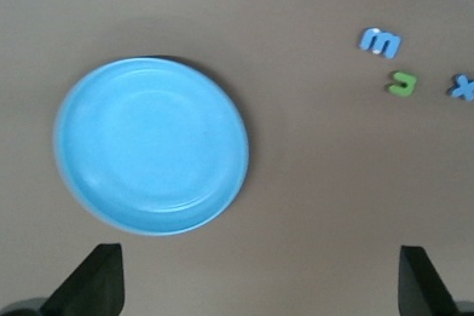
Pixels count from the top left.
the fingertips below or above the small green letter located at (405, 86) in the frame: Below
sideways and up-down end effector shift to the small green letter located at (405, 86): 13.1 cm to the right, 4.2 cm up
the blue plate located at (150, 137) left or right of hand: Left
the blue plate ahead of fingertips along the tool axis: 34.1 cm
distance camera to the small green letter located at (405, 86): 49.3 cm
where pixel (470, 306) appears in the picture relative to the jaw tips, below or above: Below
